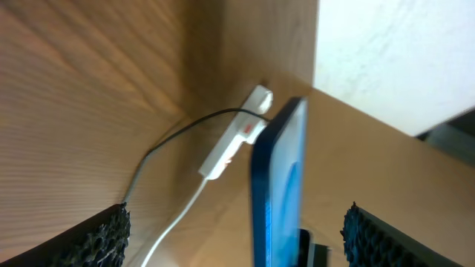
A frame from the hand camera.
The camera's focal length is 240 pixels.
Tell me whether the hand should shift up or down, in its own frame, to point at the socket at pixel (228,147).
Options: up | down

down

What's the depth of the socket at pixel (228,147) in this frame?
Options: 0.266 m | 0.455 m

0.455 m

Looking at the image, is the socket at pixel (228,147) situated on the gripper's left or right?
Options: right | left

left

